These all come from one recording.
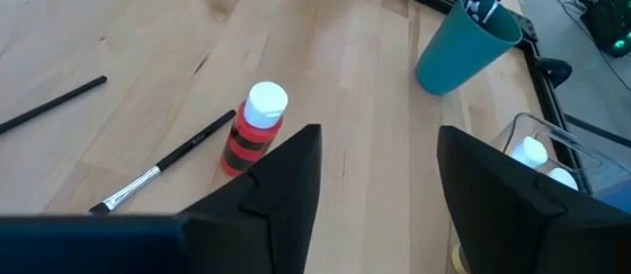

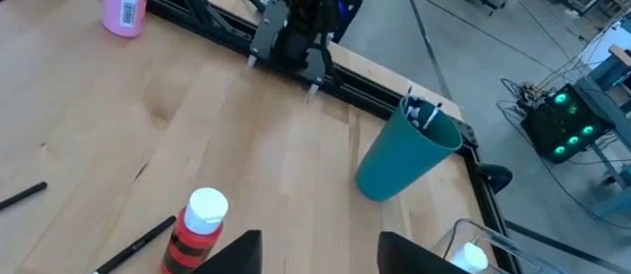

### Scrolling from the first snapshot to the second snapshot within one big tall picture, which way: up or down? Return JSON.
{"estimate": "up"}

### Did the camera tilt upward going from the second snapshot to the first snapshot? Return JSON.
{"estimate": "no"}

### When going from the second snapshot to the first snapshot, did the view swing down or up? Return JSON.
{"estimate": "down"}

